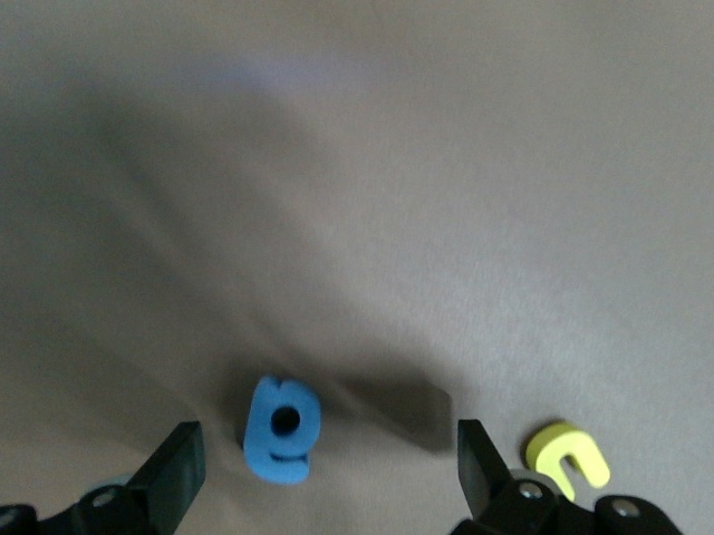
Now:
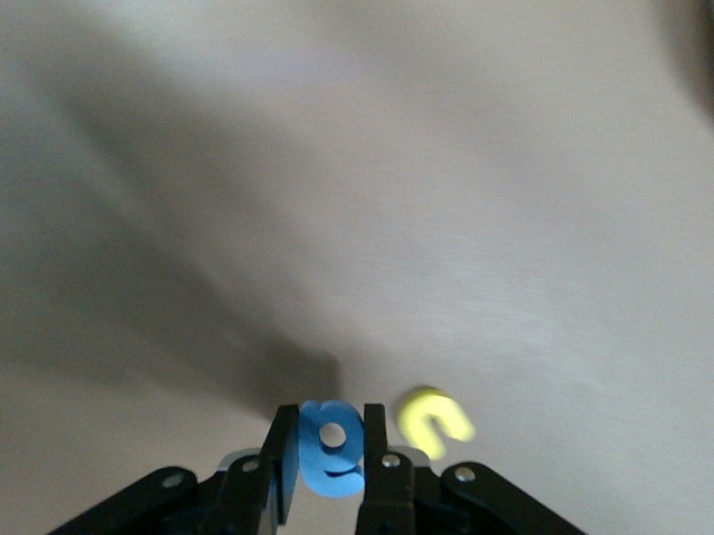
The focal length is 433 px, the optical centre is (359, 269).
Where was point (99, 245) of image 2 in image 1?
[194, 231]
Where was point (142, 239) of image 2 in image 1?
[244, 226]
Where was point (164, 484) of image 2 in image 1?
on the gripper
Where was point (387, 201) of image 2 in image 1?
[530, 201]
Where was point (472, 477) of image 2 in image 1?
on the gripper
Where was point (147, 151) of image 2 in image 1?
[260, 124]
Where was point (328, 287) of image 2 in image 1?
[455, 296]
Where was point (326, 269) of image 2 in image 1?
[454, 275]
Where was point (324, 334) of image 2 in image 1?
[445, 352]
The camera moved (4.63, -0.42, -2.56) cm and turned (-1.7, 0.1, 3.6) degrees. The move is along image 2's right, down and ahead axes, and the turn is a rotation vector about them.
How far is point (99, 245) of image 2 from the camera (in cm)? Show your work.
Match in image 1: (194, 231)
Lens distortion: small
With the camera's turn undone = (194, 231) rotated by (1.7, -0.1, -3.6) degrees = (190, 229)
Disparity in x = 190 - 99 = 91 px
Pixels from centre = 190 - 359 = -169 px
Depth = (focal length × move right - pixels from centre × move ahead) / disparity = (433 × 4.63 - (-169) × (-2.56)) / 91 = (2004.79 - 432.64) / 91 = 1572.15 / 91 = 17.3 cm
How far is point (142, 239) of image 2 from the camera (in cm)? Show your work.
Match in image 1: (244, 226)
Lens distortion: small
With the camera's turn undone = (244, 226) rotated by (1.7, -0.1, -3.6) degrees = (240, 220)
Disparity in x = 240 - 142 = 98 px
Pixels from centre = 240 - 359 = -119 px
Depth = (focal length × move right - pixels from centre × move ahead) / disparity = (433 × 4.63 - (-119) × (-2.56)) / 98 = (2004.79 - 304.64) / 98 = 1700.15 / 98 = 17.3 cm
